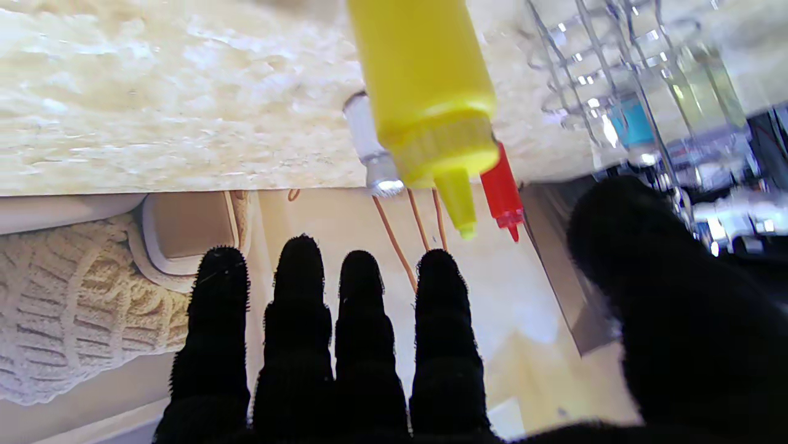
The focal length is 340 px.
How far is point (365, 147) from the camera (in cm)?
30.0
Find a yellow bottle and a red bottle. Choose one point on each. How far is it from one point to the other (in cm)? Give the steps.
Yellow bottle: pixel (431, 91), depth: about 11.2 cm
Red bottle: pixel (505, 202), depth: about 51.1 cm
Offset in the image plane: about 17.5 cm
Depth offset = 51.1 - 11.2 = 39.9 cm
Total distance = sqrt(offset in the image plane^2 + depth offset^2) = sqrt(17.5^2 + 39.9^2) = 43.6 cm
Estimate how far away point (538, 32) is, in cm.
27.4
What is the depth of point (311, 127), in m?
0.350
